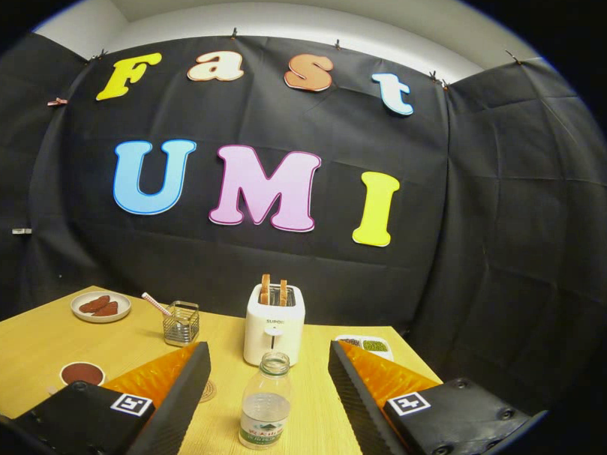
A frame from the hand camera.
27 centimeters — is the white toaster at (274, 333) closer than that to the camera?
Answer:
no
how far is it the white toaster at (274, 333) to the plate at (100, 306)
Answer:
55.2 centimeters
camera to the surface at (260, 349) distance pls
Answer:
43.8 centimeters
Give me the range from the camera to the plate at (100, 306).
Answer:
50.9 centimeters
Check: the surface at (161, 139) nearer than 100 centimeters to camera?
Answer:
yes
